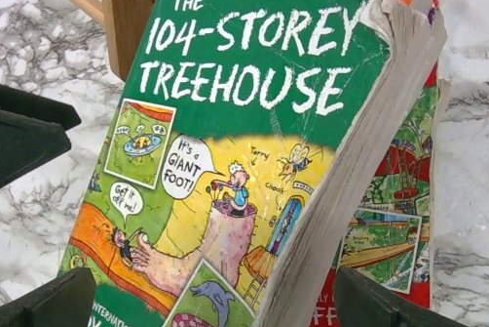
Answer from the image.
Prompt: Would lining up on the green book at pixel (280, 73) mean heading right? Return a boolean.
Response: true

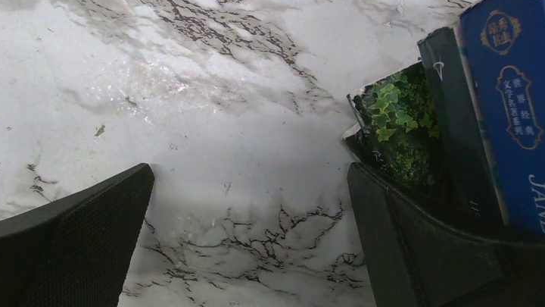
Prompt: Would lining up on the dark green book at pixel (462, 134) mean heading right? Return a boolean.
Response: true

